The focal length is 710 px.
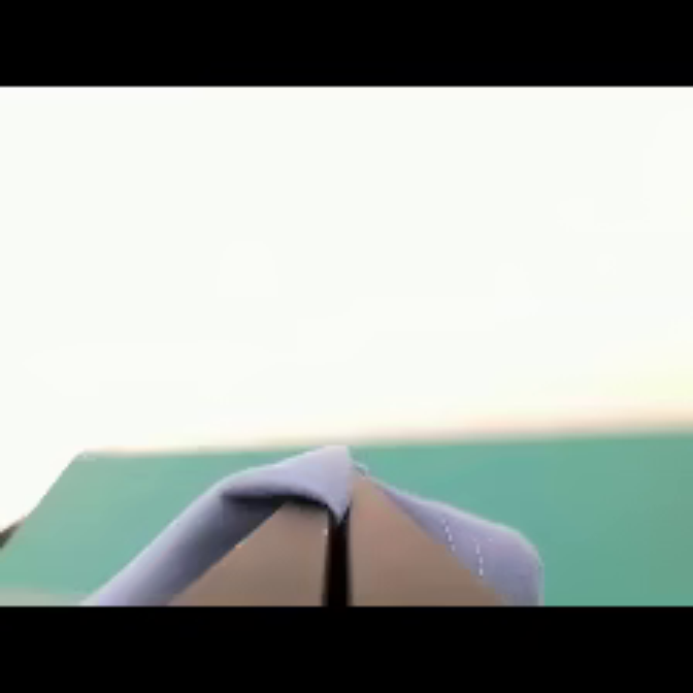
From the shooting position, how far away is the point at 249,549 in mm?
123

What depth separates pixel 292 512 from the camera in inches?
5.54

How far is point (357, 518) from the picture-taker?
13.8 cm

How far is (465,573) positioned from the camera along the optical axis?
11.1 cm

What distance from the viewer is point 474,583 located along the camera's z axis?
0.355 ft

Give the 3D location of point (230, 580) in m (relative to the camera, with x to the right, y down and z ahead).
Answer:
(-0.011, 0.031, 0.111)

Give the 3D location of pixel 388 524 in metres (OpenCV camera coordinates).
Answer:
(0.016, 0.026, 0.133)

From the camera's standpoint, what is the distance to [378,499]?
5.76 inches

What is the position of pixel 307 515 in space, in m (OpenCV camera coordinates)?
(0.001, 0.026, 0.139)

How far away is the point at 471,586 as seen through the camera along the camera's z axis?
4.23 inches

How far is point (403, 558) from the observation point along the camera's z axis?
0.118m

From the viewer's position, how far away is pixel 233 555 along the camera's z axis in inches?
4.74
